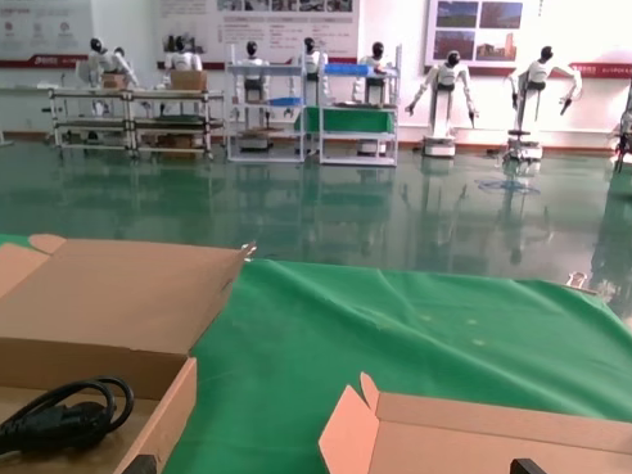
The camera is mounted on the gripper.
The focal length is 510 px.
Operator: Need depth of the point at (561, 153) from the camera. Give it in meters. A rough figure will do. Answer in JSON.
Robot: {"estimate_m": 5.5}
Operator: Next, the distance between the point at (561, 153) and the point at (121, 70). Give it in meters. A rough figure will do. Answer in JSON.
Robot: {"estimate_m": 4.6}
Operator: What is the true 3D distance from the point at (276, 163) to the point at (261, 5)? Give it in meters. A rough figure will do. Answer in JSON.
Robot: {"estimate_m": 1.6}
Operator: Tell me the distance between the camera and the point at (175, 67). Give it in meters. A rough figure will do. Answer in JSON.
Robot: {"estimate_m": 5.0}
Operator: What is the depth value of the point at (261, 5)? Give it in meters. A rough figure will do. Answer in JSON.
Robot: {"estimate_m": 5.2}
